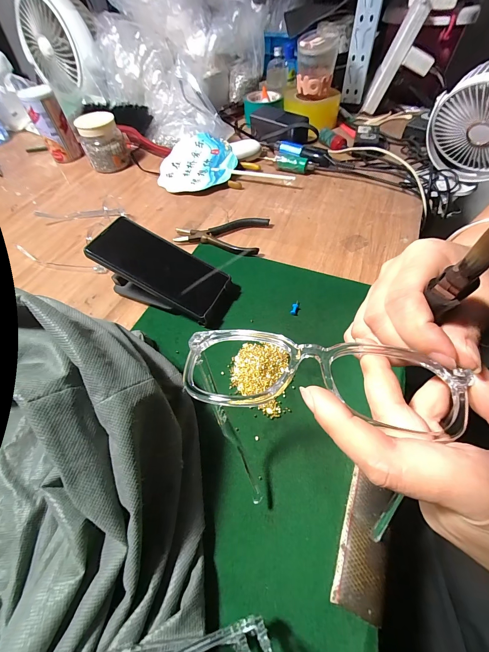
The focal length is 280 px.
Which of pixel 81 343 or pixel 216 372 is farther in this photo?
pixel 216 372

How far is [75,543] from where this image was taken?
0.184m

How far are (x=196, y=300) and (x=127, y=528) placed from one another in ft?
0.737

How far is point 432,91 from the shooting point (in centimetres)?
65.2

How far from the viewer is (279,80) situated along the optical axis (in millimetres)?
702

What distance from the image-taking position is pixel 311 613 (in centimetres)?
19.4

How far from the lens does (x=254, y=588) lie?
0.205 meters

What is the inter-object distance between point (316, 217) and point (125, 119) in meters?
0.553

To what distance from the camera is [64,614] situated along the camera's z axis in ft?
0.554

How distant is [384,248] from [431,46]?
1.903 ft

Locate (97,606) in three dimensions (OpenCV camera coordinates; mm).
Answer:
(-89, 170, 169)

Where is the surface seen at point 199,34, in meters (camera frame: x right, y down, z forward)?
(-0.105, -0.675, 0.644)

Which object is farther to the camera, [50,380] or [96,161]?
[96,161]

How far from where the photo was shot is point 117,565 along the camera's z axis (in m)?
0.176

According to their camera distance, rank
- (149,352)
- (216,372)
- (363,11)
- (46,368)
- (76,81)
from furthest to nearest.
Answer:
(76,81) → (363,11) → (216,372) → (149,352) → (46,368)

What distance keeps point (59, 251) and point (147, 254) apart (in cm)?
21.4

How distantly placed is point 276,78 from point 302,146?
12.62 inches

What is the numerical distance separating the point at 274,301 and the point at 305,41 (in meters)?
0.565

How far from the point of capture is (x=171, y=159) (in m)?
0.565

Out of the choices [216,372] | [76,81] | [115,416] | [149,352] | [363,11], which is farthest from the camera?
[76,81]

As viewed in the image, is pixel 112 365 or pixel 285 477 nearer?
pixel 112 365

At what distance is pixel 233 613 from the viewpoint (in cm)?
19.6

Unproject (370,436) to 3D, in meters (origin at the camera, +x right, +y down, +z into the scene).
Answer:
(0.047, 0.041, 0.104)
